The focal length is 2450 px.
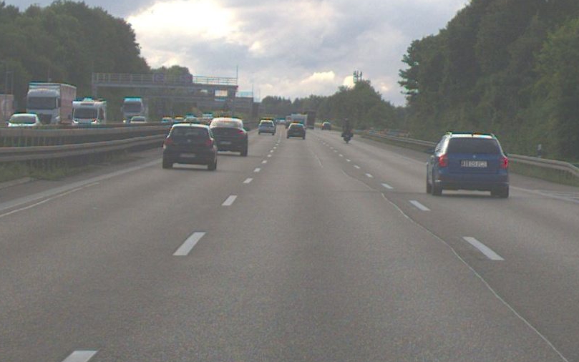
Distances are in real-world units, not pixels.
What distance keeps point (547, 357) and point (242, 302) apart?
16.0 ft

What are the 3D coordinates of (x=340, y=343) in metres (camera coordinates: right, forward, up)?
(0.36, 17.18, -1.13)

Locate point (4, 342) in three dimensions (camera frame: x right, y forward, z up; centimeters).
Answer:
(-197, 1700, -111)

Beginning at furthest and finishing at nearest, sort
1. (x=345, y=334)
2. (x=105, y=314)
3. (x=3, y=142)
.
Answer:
1. (x=3, y=142)
2. (x=105, y=314)
3. (x=345, y=334)

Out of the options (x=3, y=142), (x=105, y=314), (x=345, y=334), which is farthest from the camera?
(x=3, y=142)

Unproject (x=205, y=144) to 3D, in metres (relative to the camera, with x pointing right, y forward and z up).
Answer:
(-2.61, 76.08, 1.11)

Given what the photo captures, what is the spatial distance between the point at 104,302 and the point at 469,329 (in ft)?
11.3

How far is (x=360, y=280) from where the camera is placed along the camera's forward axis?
938 inches

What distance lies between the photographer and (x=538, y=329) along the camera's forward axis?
18388mm

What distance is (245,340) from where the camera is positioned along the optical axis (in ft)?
56.6

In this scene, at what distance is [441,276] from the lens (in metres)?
24.5

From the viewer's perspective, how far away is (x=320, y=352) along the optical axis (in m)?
16.5

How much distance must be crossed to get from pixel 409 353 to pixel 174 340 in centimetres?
170

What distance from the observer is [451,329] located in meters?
18.3

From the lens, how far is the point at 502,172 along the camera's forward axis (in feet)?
175

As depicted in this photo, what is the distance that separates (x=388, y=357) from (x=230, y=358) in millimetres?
1074

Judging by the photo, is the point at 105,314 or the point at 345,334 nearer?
the point at 345,334

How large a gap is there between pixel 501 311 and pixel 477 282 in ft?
11.9

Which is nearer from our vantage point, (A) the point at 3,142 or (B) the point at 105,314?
(B) the point at 105,314

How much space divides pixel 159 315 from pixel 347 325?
5.42 feet

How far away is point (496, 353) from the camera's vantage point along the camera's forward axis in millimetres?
16372

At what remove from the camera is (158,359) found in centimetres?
1576
